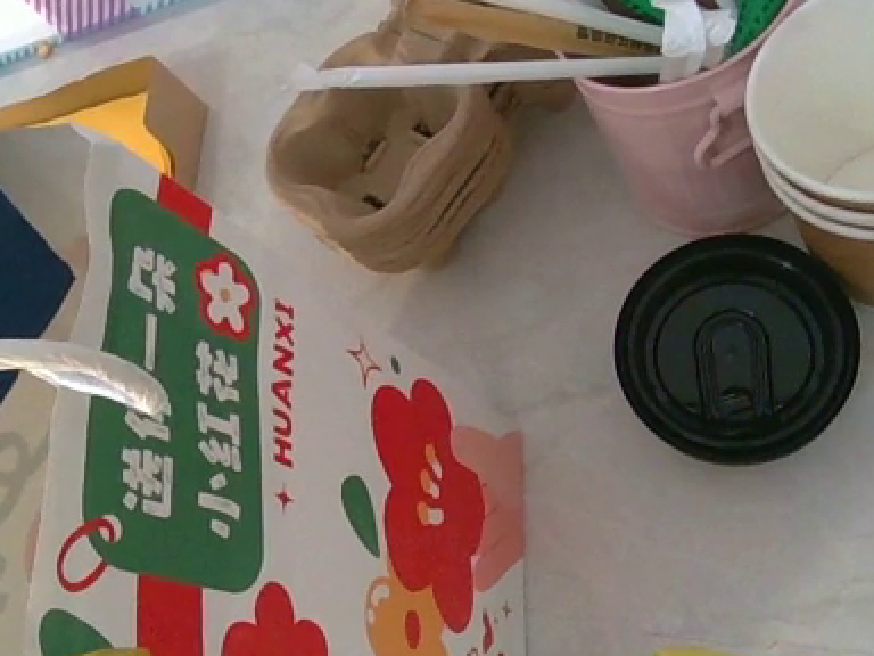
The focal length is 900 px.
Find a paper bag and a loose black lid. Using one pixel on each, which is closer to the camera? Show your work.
Paper bag: at (285, 561), depth ~ 23.4 cm
Loose black lid: at (736, 347), depth ~ 36.2 cm
Comparison: 23.4 < 36.2
Closer to the camera: paper bag
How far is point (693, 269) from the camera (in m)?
0.363
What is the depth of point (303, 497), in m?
0.250
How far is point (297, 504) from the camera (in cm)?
24.6
